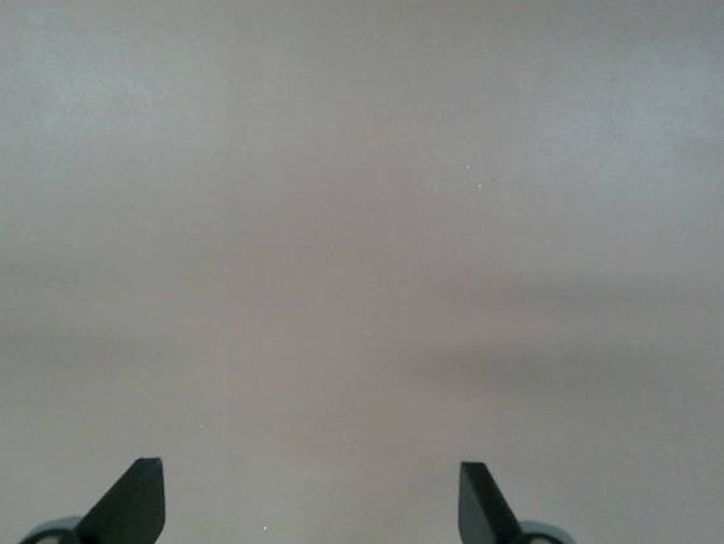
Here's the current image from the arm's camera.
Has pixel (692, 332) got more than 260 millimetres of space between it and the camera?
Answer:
yes
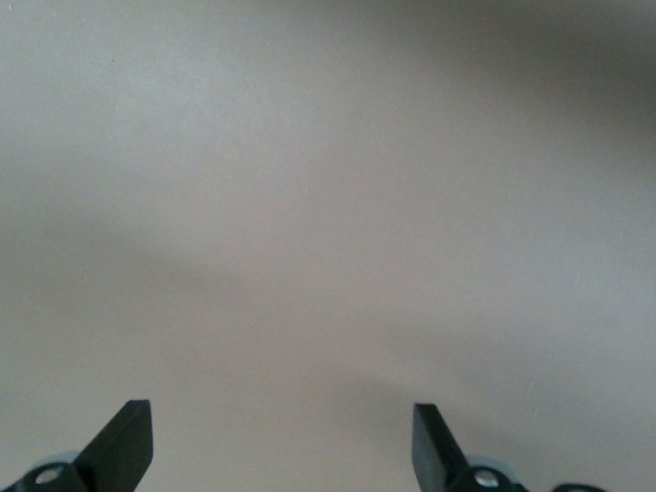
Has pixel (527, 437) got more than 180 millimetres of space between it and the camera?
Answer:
yes
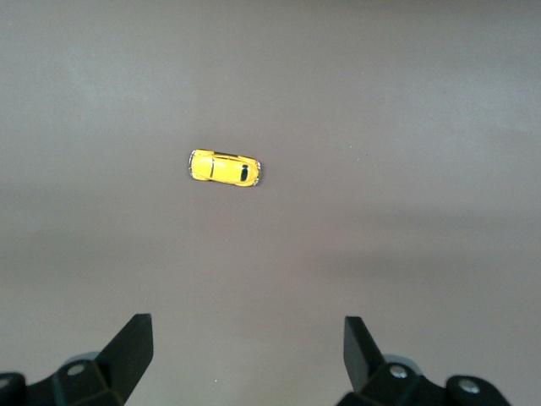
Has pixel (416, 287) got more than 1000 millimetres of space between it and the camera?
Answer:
no
